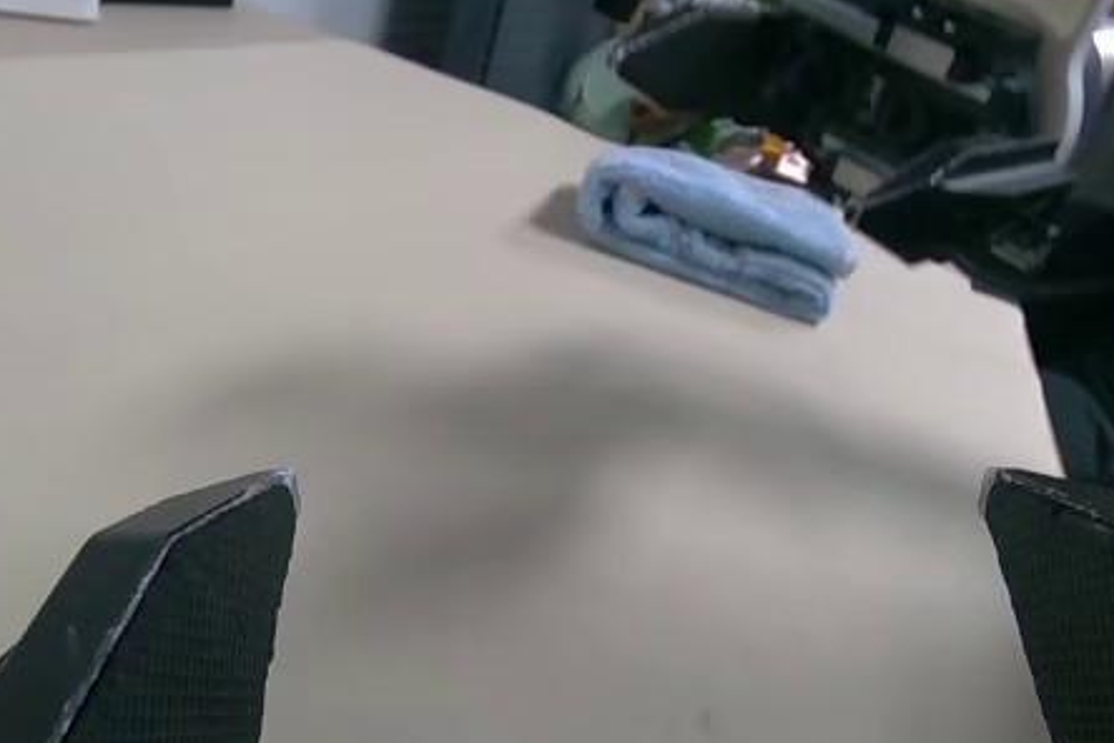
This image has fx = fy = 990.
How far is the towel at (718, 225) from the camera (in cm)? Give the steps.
Actual size ≈ 14.9 cm
Edges: (585, 178), (847, 272)
Size in pixels = √((847 - 585)² + (272 - 178)²) = 278 px
Distance from the camera = focal length × actual size / size in pixels = 990 × 14.9 / 278 = 53.1 cm
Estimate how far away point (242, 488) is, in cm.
9.3
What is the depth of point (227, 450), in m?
0.27
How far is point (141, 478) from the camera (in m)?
0.24
